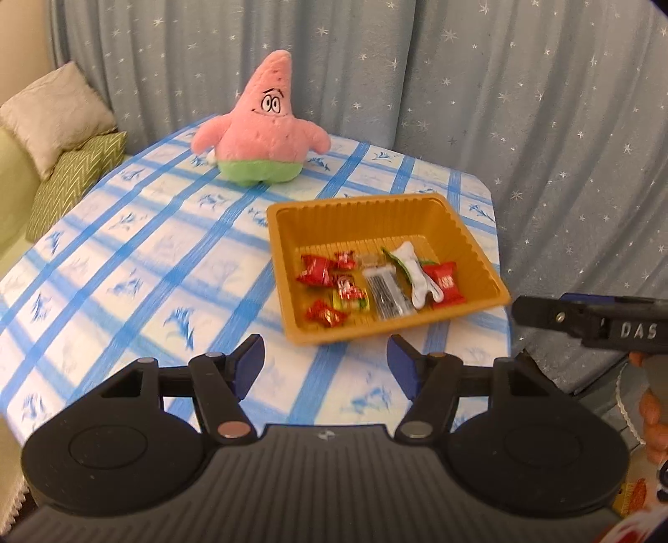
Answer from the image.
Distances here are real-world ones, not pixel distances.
- dist pixel (592,277) to pixel (548,69)? Use a full sentence.
- A string stretched from pixel (592,277) to pixel (548,69) would measure 0.645 m.
- What's the camera depth reading for pixel (305,269)? Use a full sentence.
- As far as I can tell, pixel (305,269) is 0.425 m from the camera.
- Which sits further from the lens, pixel (548,69) or pixel (127,400)? Use a full sentence.
- Of the pair pixel (127,400) and pixel (548,69), the one farther out is pixel (548,69).
- which is nearer, pixel (290,388) or pixel (239,104)
Use a full sentence.
- Between pixel (239,104) and pixel (290,388), the nearer to the camera turns out to be pixel (290,388).
- Less than 0.45 m from the camera: is that where pixel (592,277) is? Write 1 for yes and 0 for no.
- 0
- i need the depth for pixel (443,208)
Use a full sentence.
- The distance between the lens and pixel (443,208) is 0.448 m.
- Estimate the true distance between pixel (290,388) and pixel (443,208). Use a full sentence.
- Measured in 3D, the distance from pixel (290,388) to pixel (443,208) is 0.336 m.
